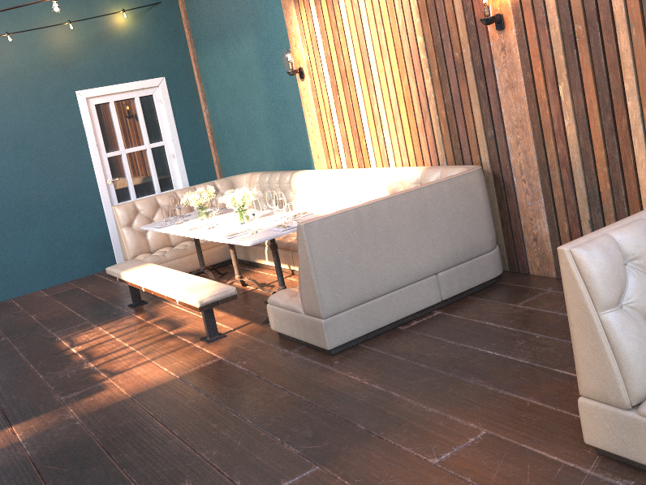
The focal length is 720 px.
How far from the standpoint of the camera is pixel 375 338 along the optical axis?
15.4 feet

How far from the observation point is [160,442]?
12.7ft

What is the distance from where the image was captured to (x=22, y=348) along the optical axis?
626 centimetres

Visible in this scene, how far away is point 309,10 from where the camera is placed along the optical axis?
265 inches

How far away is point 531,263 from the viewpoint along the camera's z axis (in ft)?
17.3

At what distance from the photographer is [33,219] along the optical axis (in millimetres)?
8513

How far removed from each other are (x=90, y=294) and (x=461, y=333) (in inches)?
186

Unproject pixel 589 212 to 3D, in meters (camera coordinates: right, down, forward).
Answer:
(1.76, -0.20, 4.70)

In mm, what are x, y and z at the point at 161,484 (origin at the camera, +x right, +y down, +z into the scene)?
(-736, 1101, 3431)

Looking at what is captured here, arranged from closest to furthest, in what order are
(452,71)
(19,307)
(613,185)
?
(613,185) < (452,71) < (19,307)

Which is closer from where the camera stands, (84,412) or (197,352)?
(84,412)

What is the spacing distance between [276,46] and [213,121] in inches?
85.3

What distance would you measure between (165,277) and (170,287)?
404 millimetres

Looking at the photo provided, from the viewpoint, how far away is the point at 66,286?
8.51m

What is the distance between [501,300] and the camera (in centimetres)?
488

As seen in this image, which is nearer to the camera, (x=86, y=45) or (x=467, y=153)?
(x=467, y=153)

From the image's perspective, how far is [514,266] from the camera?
542cm

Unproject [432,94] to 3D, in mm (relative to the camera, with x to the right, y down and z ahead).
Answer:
(877, -1175, 5621)

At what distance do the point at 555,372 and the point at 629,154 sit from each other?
151cm

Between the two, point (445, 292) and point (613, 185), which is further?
point (445, 292)

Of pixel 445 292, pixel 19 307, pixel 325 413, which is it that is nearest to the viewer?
pixel 325 413

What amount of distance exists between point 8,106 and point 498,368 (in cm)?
671

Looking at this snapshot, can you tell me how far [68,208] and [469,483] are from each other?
6977mm
